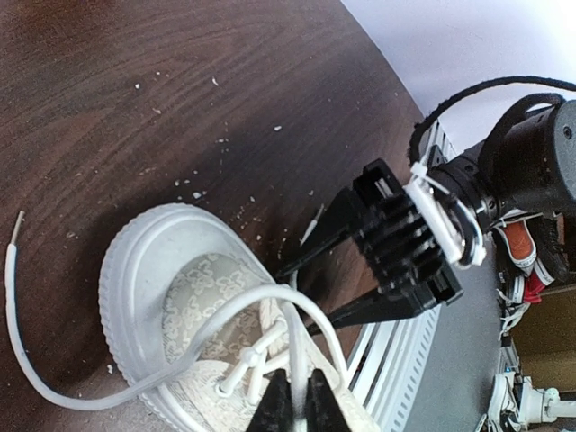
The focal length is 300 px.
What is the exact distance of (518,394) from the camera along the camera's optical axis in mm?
632

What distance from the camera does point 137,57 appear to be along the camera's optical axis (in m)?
0.181

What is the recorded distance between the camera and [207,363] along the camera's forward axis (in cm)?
12.3

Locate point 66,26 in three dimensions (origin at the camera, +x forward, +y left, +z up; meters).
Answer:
(0.144, 0.167, 0.145)

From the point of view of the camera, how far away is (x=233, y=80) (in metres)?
0.237

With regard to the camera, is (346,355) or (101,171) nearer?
(101,171)

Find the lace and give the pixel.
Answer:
(289,346)

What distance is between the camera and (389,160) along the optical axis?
0.379 metres

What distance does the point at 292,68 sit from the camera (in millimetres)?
296

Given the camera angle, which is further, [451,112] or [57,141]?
[451,112]

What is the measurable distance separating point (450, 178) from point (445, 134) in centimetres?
50.6

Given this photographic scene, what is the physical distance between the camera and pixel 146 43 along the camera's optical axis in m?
0.187

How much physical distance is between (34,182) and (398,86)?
1.755 feet

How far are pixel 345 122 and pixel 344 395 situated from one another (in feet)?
0.917

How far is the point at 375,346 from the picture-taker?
0.275 metres

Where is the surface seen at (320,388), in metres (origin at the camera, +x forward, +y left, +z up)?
(0.077, -0.007, -0.046)

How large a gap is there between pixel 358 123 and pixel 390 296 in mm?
246

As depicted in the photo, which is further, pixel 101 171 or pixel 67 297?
pixel 101 171
